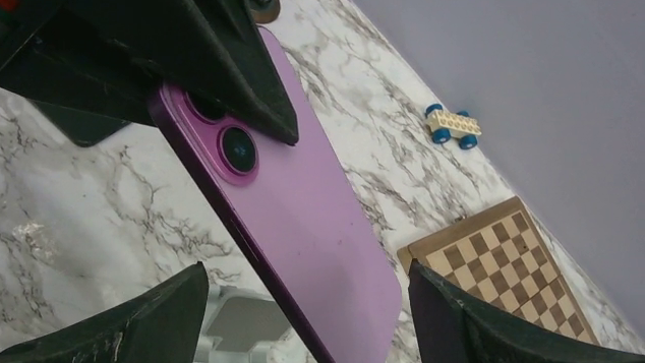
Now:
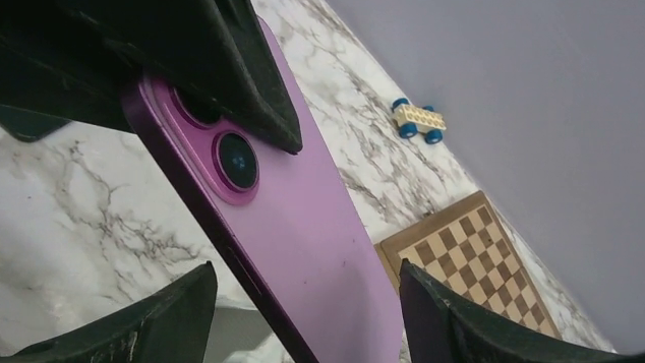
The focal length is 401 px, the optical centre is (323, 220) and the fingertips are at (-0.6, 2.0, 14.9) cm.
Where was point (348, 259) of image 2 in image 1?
[345, 239]
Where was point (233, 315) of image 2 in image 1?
[256, 306]
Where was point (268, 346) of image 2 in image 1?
[292, 340]
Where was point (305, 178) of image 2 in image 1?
[305, 167]
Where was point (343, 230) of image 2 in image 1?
[341, 214]
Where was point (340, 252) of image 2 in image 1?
[336, 232]
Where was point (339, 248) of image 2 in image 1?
[336, 229]
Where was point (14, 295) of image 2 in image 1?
[69, 281]
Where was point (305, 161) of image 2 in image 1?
[305, 152]
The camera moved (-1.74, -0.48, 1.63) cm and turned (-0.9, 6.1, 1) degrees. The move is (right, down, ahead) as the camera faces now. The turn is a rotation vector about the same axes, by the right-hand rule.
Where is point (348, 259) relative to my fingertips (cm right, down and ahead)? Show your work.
Match in image 1: (345, 239)
Lens distortion: small
Without the rotation = (345, 239) rotated by (0.9, -6.1, -1) degrees = (303, 233)
Disparity in x = 303 - 348 = -45 px
Pixels from centre = 303 - 323 = -20 px
Depth = (focal length * move right - pixels from centre * move ahead) / disparity = (401 * (-1.74) - (-20) * 1.63) / (-45) = (-697.74 - (-32.6)) / (-45) = -665.14 / (-45) = 14.8 cm
Right of the camera = (x - centre x) * depth / focal length = (348 - 323) * 14.8 / 401 = 0.9 cm
Down from the camera = (y - centre y) * depth / focal length = (259 - 220) * 14.8 / 401 = 1.4 cm
From the fingertips = (right, down, depth) - fingertips = (0.9, 1.4, 14.8) - (-0.6, 2.0, 14.9) = (1.5, -0.6, -0.1) cm
Between the fingers? yes
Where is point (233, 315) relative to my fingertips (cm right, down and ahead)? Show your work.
Match in image 1: (256, 306)
Lens distortion: small
Without the rotation = (256, 306) rotated by (0.9, -6.1, -1) degrees = (213, 303)
Disparity in x = 213 - 233 = -20 px
Pixels from centre = 213 - 323 = -110 px
Depth = (focal length * move right - pixels from centre * move ahead) / disparity = (401 * (-1.74) - (-110) * 1.63) / (-20) = (-697.74 - (-179.3)) / (-20) = -518.44 / (-20) = 25.9 cm
Right of the camera = (x - centre x) * depth / focal length = (233 - 323) * 25.9 / 401 = -5.8 cm
Down from the camera = (y - centre y) * depth / focal length = (315 - 220) * 25.9 / 401 = 6.1 cm
From the fingertips = (right, down, depth) - fingertips = (-5.8, 6.1, 25.9) - (-0.6, 2.0, 14.9) = (-5.2, 4.1, 11.0) cm
Between the fingers? no
